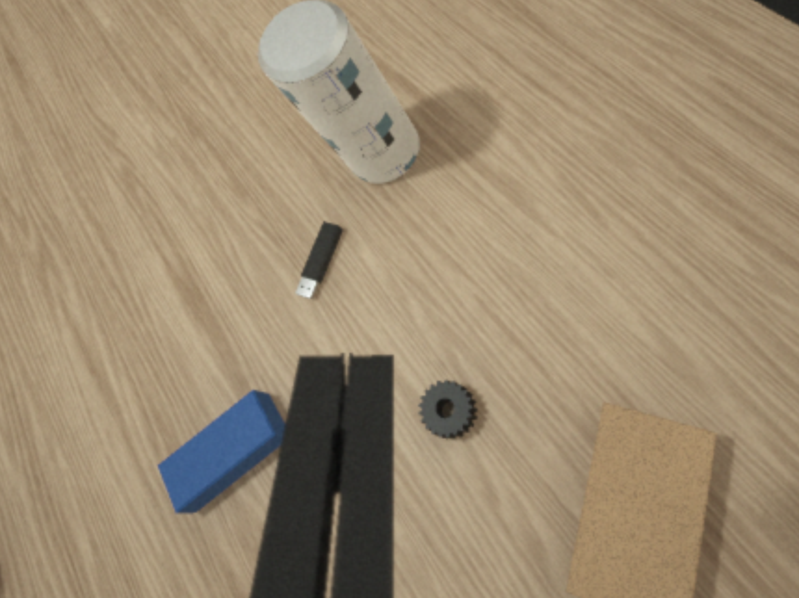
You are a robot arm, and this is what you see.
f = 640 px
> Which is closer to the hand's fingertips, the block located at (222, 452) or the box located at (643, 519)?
The box
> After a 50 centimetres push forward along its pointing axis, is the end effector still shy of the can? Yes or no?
No
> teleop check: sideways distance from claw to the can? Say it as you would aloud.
Left two centimetres
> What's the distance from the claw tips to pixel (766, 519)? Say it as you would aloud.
Twenty-seven centimetres
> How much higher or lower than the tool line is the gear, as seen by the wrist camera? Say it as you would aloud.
Down sixteen centimetres
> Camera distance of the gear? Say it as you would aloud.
Thirty-six centimetres
